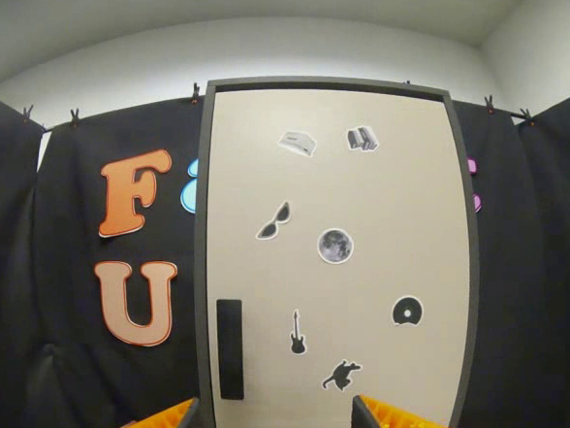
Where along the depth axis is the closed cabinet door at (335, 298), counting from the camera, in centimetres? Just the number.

37

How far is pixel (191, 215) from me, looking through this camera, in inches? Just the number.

37

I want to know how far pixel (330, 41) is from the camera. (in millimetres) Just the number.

1638

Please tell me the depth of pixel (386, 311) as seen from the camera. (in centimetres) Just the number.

37

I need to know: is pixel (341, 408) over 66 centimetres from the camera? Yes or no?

No

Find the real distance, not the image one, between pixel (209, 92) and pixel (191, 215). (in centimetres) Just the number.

56

